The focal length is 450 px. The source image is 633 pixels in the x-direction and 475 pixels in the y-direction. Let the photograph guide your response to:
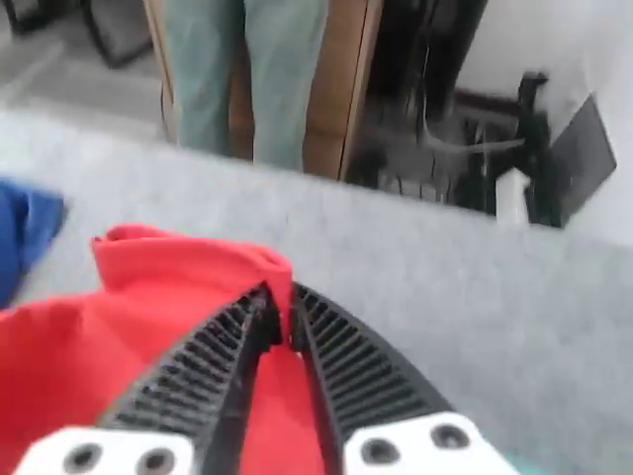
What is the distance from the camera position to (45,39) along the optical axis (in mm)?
1654

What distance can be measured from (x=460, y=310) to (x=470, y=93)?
1.33 meters

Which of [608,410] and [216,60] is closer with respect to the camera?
[608,410]

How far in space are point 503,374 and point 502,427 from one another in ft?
0.12

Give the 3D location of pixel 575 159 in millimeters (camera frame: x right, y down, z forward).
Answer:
(662, -181, 1131)

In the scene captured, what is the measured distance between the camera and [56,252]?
13.98 inches

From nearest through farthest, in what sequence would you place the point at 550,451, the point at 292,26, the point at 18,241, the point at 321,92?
the point at 550,451, the point at 18,241, the point at 292,26, the point at 321,92

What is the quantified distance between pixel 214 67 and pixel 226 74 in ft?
0.13

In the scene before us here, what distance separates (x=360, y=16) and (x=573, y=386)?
801mm

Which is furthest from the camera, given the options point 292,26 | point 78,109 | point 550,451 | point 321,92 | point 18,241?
point 78,109

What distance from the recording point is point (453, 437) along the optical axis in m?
0.08

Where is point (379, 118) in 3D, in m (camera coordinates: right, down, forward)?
(0.225, -0.374, 1.478)

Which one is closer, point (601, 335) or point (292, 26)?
point (601, 335)

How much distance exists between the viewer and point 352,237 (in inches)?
15.06

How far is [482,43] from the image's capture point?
4.552 ft

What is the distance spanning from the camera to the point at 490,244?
388mm

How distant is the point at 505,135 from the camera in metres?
1.45

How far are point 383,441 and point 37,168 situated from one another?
427mm

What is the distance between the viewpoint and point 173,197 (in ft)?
1.30

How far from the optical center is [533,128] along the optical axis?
4.361ft

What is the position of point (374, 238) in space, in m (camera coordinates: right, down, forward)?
(0.054, 0.006, 0.383)

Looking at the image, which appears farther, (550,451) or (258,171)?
(258,171)
